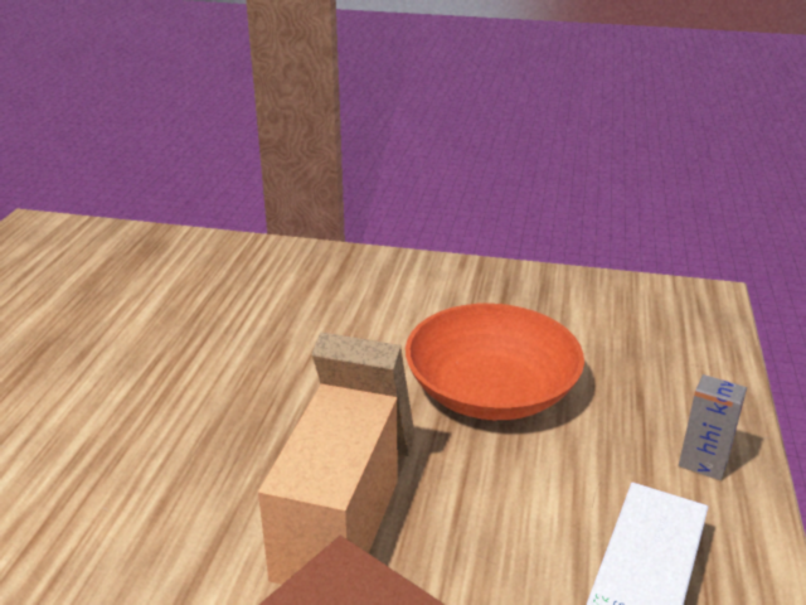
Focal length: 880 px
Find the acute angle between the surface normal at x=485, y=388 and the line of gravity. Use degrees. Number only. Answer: 0
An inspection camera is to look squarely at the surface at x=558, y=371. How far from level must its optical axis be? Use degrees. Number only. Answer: 44
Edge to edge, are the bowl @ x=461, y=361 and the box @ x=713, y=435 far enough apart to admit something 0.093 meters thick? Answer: No
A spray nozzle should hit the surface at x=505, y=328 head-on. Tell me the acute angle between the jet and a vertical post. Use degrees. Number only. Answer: 54
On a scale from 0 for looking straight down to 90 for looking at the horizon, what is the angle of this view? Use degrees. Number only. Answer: 58
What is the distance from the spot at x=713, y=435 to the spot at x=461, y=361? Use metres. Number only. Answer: 0.161
